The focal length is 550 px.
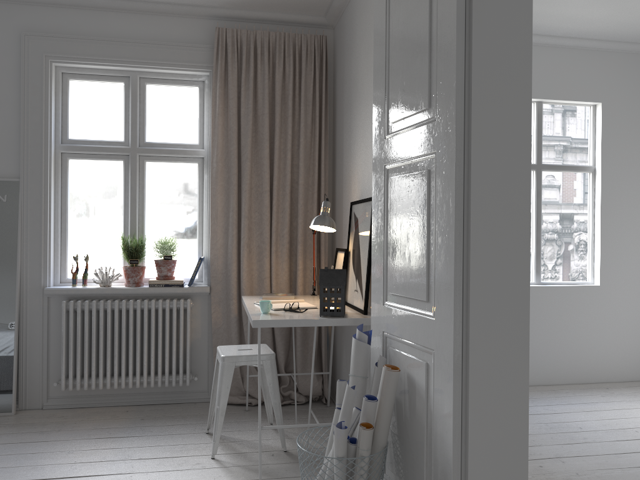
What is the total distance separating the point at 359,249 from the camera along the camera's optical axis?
3089 millimetres

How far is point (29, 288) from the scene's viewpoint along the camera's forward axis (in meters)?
3.73

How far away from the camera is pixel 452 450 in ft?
6.19

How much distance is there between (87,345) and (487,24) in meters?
3.13

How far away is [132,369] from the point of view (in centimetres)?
375

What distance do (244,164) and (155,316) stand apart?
122cm

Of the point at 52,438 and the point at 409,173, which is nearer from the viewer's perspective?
the point at 409,173

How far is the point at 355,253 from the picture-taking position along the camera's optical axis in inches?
125

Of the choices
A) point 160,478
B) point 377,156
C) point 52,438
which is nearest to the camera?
point 377,156

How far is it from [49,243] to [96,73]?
123cm

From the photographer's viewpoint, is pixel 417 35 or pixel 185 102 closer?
pixel 417 35

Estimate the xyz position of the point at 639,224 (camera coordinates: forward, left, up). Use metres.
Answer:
(4.62, -2.67, 0.11)

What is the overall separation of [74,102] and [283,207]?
1648 millimetres

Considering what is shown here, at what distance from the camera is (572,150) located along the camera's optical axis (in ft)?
26.9

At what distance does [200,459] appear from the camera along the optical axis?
2926 millimetres

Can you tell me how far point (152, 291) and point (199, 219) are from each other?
62 centimetres

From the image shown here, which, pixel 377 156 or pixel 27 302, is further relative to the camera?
pixel 27 302

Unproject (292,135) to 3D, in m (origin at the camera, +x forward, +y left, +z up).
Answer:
(4.01, 0.20, 0.74)

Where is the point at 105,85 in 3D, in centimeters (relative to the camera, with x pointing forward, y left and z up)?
(395, 153, 108)

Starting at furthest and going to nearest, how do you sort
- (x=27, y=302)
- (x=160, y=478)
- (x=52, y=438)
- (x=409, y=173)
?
1. (x=27, y=302)
2. (x=52, y=438)
3. (x=160, y=478)
4. (x=409, y=173)

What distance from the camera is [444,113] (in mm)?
1955

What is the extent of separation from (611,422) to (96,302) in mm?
3469

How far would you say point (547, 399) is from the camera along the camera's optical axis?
13.3ft
